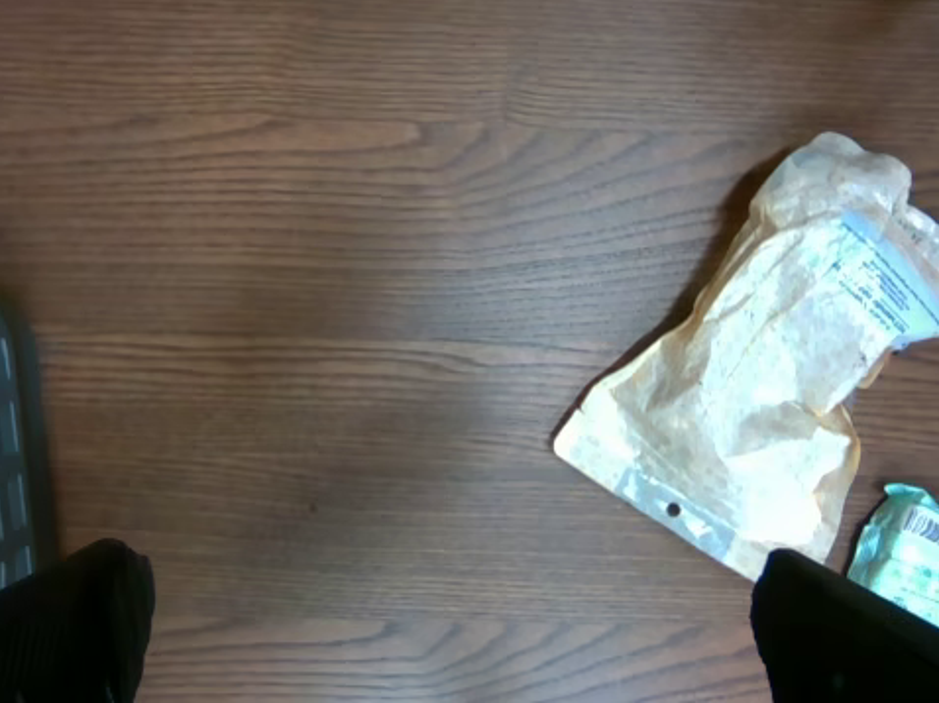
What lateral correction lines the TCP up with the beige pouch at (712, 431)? right: 138 mm
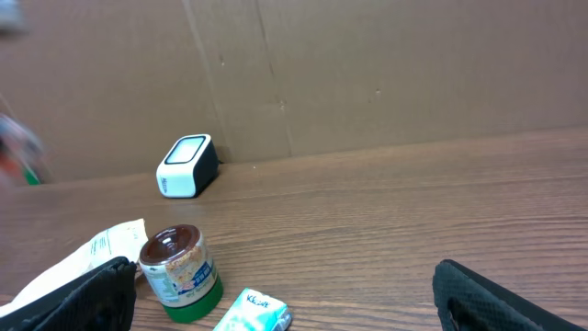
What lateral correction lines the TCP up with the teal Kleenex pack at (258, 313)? left: 31 mm
